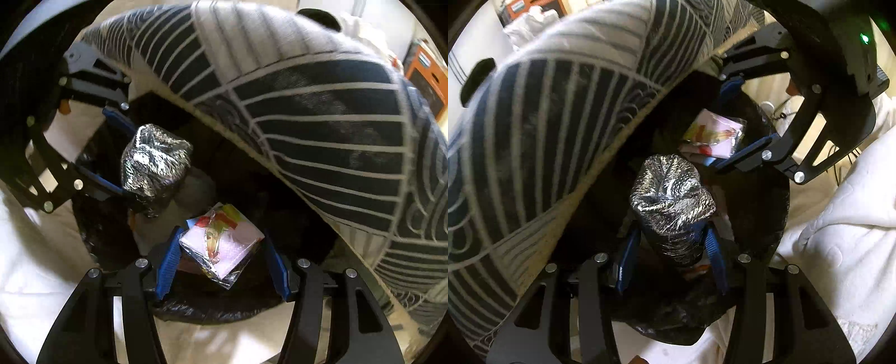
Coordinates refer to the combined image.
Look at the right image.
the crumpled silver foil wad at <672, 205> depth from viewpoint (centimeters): 8.9
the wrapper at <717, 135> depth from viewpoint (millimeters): 145
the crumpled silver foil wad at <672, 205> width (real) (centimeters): 4.4
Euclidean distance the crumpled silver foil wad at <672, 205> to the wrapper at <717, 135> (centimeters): 8.8
